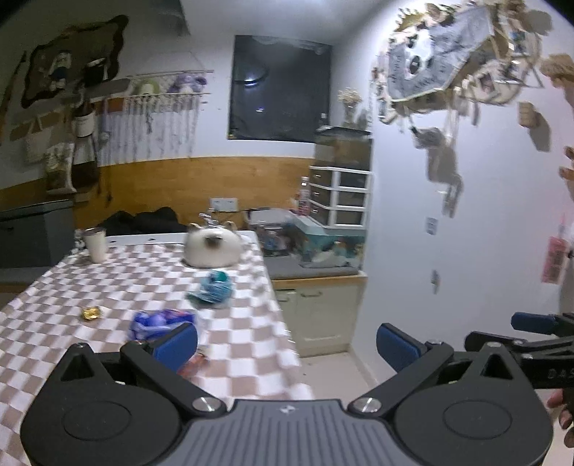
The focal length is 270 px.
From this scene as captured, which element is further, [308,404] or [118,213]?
[118,213]

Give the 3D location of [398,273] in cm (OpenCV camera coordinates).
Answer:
(47.1, 16.5, 106.8)

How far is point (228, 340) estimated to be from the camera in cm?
42.6

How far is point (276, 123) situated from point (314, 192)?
64.9 centimetres

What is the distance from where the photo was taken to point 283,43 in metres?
1.603

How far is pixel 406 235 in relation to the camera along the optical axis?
3.360 ft

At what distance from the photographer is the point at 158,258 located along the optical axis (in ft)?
2.576

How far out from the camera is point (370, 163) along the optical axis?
4.210 feet

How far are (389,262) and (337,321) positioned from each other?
0.480 metres

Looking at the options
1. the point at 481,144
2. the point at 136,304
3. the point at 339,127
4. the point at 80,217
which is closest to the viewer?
the point at 136,304

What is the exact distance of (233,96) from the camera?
1629 mm

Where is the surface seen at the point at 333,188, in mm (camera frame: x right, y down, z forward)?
(218, -209, 1253)

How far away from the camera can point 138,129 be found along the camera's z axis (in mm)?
1491

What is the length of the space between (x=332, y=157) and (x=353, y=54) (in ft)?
2.585

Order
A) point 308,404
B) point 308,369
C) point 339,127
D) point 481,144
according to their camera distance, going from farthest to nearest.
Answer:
point 308,369 → point 339,127 → point 481,144 → point 308,404

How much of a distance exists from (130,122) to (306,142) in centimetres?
119.8

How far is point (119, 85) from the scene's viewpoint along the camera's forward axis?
1.359 metres

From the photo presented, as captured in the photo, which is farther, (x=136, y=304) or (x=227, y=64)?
(x=227, y=64)

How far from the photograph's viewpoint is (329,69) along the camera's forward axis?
1728 mm

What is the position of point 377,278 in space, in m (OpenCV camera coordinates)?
(0.435, 0.211, 1.240)

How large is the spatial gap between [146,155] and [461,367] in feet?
6.090

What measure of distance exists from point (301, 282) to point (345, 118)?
863 mm
